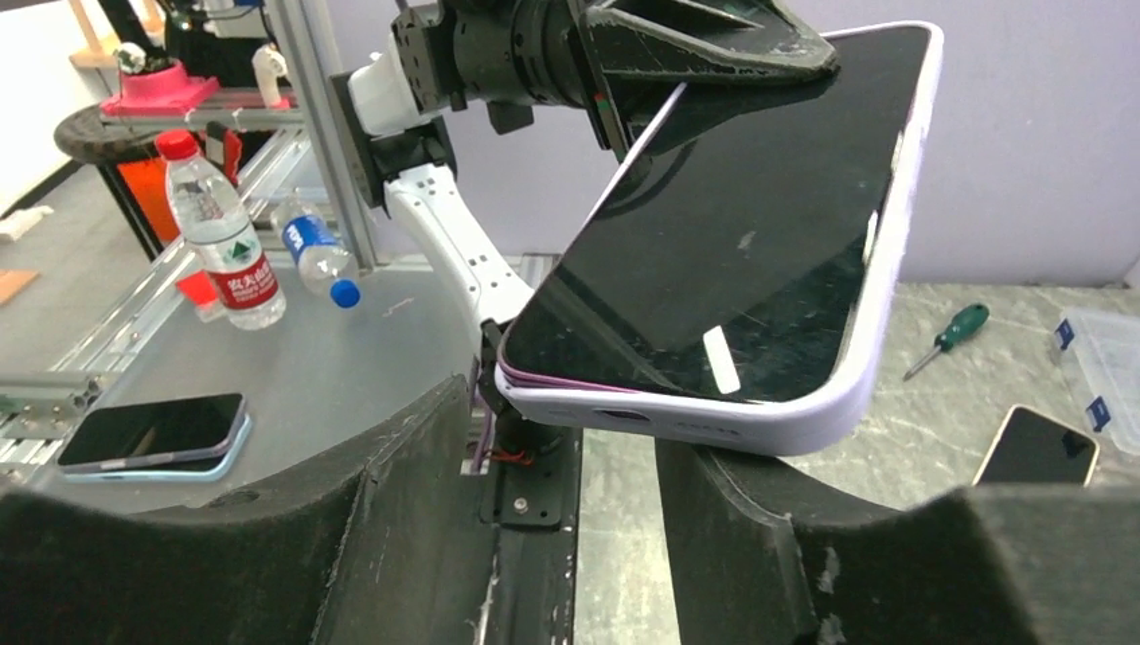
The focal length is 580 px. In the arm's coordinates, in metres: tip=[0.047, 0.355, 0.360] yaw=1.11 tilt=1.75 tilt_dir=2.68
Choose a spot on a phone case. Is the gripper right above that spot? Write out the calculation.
Phone case: pixel (797, 426)
Spot straight below the gripper: (558, 392)
Gap right in the picture: about 0.040 m
Gap up in the picture: about -0.044 m
Picture right, in the arm's axes = (cos(yaw), sin(yaw)) = (cos(1.11), sin(1.11)) = (0.445, 0.896)
Picture up, in the arm's axes = (-sin(yaw), cos(yaw)) = (-0.896, 0.445)
Move = gap right * picture right + gap up * picture up = 0.040 * (0.445, 0.896) + (-0.044) * (-0.896, 0.445) = (0.057, 0.016) m
Target = tip + move = (0.047, 0.355) + (0.057, 0.016) = (0.104, 0.371) m
Distance to move = sqrt(0.057^2 + 0.016^2) = 0.059 m
Lined up (within 0.02 m)? 0.059 >= 0.02, so no
